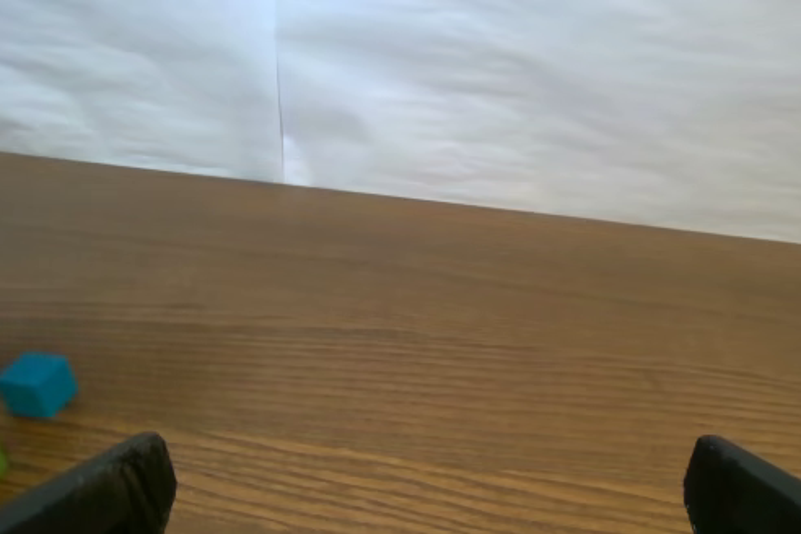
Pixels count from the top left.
Q: Please say if the blue cube is on the left or right of the tool.
A: left
Q: What's the camera's distance to the blue cube, in cm? Number only.
A: 30.5
